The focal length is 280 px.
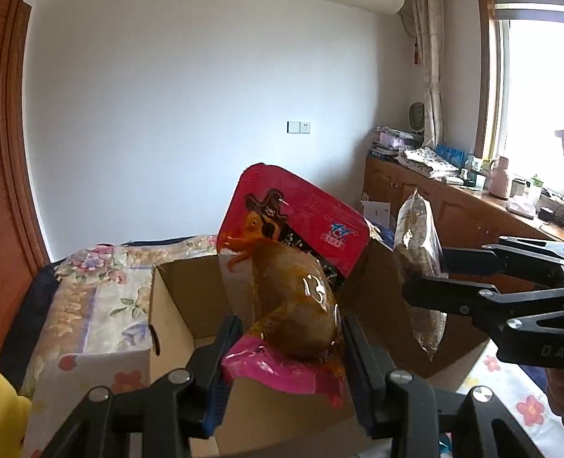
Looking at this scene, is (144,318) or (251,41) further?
(251,41)

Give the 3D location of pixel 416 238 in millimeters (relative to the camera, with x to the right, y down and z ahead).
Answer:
(77, 4, 148)

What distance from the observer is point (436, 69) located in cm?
154.4

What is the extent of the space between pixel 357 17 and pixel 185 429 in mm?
2357

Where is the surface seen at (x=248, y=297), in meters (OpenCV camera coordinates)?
(-0.016, 0.032, 0.131)

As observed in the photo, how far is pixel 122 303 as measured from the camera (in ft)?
2.52

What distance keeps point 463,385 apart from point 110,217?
204.0 centimetres

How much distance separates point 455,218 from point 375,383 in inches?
64.14

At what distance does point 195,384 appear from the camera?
0.235 feet

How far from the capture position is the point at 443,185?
1446 millimetres

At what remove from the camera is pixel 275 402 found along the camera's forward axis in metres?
0.27

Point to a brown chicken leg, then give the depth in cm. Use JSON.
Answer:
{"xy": [296, 285], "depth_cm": 11.7}

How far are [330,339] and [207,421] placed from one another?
6.2 cm

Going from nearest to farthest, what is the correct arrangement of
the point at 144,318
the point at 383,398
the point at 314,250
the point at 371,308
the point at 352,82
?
the point at 383,398
the point at 314,250
the point at 371,308
the point at 144,318
the point at 352,82

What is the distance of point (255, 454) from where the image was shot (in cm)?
12.7

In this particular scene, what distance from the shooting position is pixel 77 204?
157.2cm

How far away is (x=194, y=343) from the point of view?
353 mm

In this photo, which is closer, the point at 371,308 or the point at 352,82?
the point at 371,308
